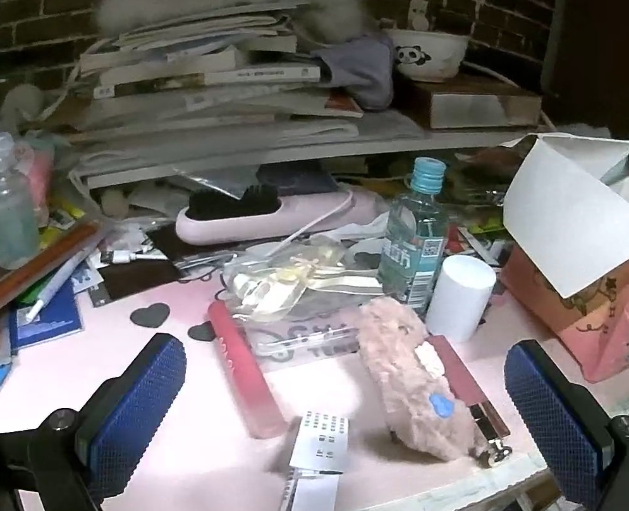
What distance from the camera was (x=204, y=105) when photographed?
1.138ft

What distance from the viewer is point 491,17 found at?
651 millimetres

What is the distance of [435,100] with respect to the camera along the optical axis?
1.270 ft

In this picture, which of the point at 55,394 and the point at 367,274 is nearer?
the point at 55,394

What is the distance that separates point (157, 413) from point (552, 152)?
289mm

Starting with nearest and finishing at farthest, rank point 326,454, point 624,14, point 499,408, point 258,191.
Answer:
point 326,454
point 499,408
point 258,191
point 624,14

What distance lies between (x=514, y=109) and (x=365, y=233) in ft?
0.819

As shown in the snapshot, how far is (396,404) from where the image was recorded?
6.99 inches

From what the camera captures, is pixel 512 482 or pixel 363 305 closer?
pixel 512 482

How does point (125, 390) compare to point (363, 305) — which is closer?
point (125, 390)

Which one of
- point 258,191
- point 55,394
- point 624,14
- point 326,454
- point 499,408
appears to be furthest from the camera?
point 624,14

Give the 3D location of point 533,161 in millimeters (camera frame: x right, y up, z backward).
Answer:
(168, 71, -260)

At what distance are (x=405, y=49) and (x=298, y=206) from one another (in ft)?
0.760

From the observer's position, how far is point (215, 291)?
28.6cm

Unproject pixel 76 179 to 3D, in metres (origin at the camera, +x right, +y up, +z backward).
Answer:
(-0.233, 0.069, -0.322)

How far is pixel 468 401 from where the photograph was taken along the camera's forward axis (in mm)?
195

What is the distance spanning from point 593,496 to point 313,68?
0.405 metres

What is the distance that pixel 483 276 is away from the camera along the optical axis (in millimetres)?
246

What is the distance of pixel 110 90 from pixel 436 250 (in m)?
0.376

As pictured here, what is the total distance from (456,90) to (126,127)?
36.7cm

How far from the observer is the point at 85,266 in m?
0.283

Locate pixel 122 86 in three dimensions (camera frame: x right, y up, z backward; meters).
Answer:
(-0.216, 0.181, -0.364)

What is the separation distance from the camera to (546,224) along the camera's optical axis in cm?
22.6
